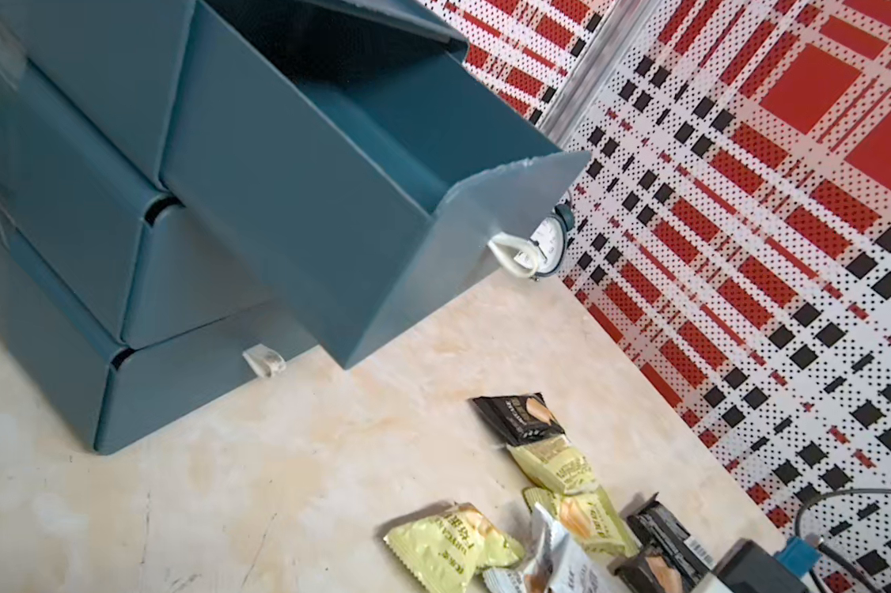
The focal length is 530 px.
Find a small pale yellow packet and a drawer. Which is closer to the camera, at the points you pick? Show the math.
Small pale yellow packet: pixel (448, 543), depth ≈ 31.7 cm
Drawer: pixel (115, 392), depth ≈ 24.3 cm
Depths: 24.3 < 31.7
Closer: drawer
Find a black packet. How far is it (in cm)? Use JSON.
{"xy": [522, 421], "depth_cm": 45.2}
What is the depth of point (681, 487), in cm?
54.4
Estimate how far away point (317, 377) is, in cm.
39.7
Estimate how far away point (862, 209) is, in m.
0.58
